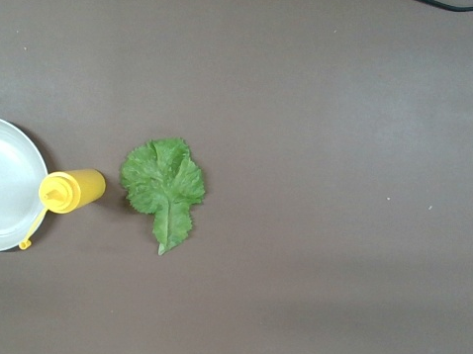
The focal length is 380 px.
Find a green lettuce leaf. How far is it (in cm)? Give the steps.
Position in the image: (162, 181)
Edges: (142, 145), (190, 230)
Apparent size = sqrt((190 - 142)^2 + (230 - 145)^2) = 98 px
Real size: about 14.1 cm
Distance from the camera = focal length * real size / apparent size = 380 * 14.1 / 98 = 54.7 cm
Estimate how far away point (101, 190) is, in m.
0.547
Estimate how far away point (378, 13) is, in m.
0.517
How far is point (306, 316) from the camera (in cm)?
60.3
